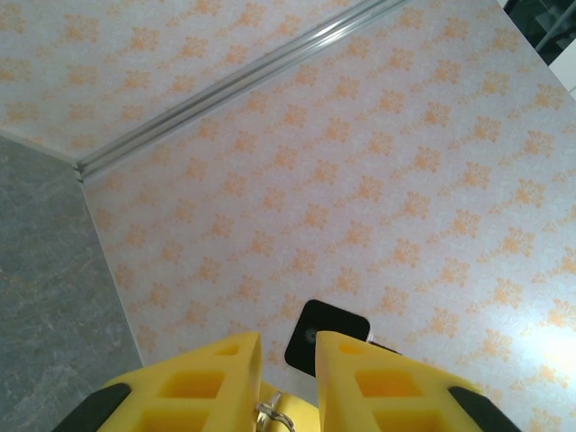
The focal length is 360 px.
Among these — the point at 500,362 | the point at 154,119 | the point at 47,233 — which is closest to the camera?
the point at 47,233

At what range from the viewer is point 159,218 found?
77.6cm

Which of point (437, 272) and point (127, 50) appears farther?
point (437, 272)

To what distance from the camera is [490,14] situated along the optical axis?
71.5cm

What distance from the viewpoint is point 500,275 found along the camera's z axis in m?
0.64

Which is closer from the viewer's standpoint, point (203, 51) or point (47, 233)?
point (47, 233)

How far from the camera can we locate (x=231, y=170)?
764 mm

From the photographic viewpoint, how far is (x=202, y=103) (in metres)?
0.77

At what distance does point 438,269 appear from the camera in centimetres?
66.4

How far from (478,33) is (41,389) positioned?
957mm

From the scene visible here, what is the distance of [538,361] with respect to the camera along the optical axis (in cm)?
61.4

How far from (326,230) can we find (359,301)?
0.492ft

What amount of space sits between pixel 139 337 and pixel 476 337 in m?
0.66

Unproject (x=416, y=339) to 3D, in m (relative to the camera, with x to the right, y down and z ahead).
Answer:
(0.245, 0.227, 0.651)

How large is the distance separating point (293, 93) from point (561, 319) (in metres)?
0.66

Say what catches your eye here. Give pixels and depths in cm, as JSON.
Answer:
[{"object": "padlock", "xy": [267, 417], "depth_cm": 10.2}]

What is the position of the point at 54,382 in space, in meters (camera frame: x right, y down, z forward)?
(-0.303, 0.219, 0.464)

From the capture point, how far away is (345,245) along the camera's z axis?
0.70m
